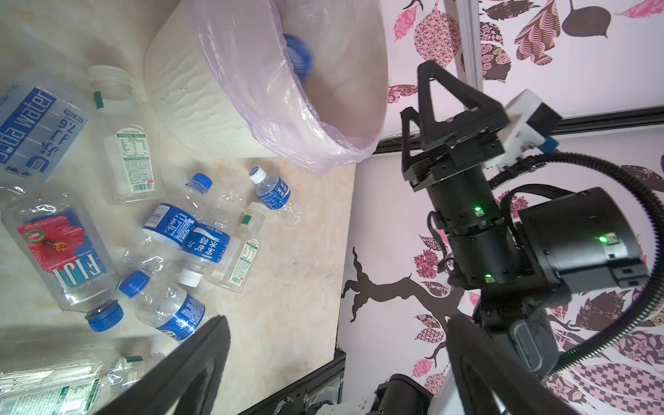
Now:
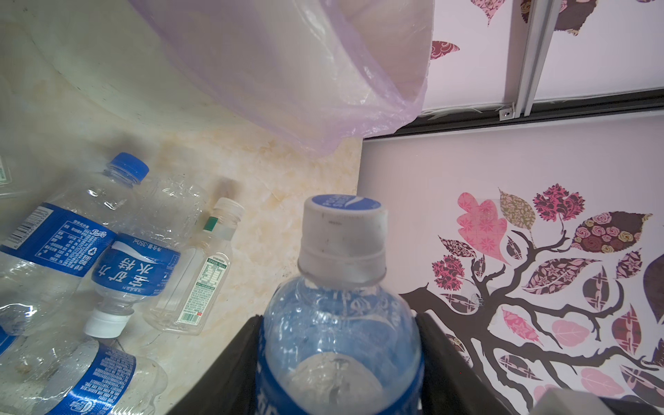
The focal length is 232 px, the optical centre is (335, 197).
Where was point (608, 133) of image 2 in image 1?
hidden
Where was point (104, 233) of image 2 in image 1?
[193, 221]
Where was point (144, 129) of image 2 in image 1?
[206, 157]
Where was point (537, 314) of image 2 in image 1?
hidden
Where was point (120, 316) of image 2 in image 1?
[197, 273]
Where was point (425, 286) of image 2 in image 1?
[409, 276]
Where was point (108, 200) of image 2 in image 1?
[194, 202]
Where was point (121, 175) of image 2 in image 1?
[198, 187]
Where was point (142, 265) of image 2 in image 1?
[212, 241]
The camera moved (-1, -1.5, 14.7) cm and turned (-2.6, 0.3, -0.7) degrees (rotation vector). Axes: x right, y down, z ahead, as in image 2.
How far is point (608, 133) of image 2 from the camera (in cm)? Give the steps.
Match in image 1: hidden, so can't triangulate
Depth by eye ≈ 51.0 cm
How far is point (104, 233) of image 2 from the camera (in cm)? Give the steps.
Match in image 1: (193, 221)
Lens distortion: small
Without the rotation = (193, 221) rotated by (2.6, -0.3, 0.7) degrees = (192, 209)
Disparity in x = 192 − 104 = 88 px
Pixels from centre = 192 − 335 = -143 px
Depth = (focal length × move right − pixels from centre × move ahead) ÷ disparity = (232 × (-1) − (-143) × 14.7) ÷ 88 = (-232 − (-2102.1)) ÷ 88 = 1870.1 ÷ 88 = 21.3 cm
